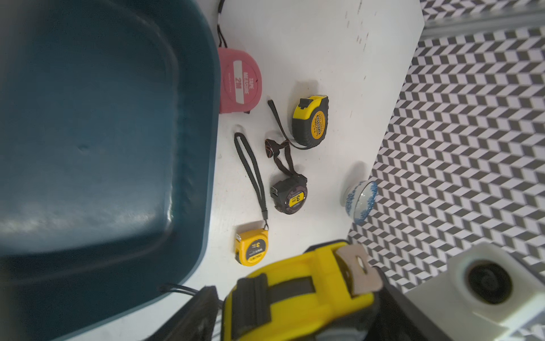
Say the depth of pixel 106,91. I need it in millimetres. 165
i need the depth for pixel 119,264
I need it in millimetres. 200
What's the camera depth reading for pixel 240,44 in millimetres? 239
Please determine how far apart pixel 252,45 and pixel 415,226 are. I need it in millimetres. 675
